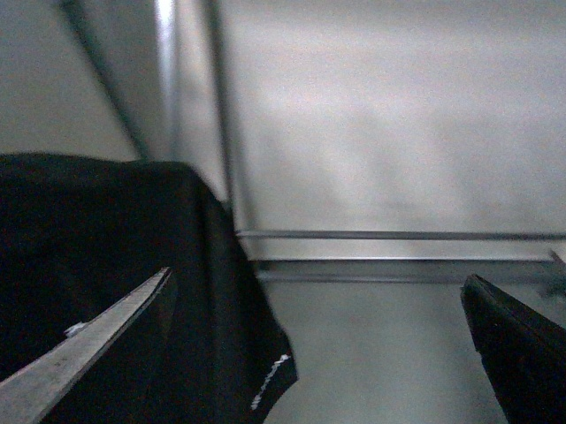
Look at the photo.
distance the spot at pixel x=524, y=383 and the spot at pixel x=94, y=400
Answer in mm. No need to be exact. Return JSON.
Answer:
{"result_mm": 88}
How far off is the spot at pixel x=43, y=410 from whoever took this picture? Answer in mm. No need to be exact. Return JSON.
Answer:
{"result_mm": 54}
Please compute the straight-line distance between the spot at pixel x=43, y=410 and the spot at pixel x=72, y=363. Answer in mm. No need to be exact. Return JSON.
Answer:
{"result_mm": 9}
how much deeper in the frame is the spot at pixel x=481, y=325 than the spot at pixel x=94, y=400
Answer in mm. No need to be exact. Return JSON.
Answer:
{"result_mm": 25}
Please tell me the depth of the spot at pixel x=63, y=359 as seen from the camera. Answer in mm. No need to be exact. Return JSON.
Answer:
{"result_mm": 64}
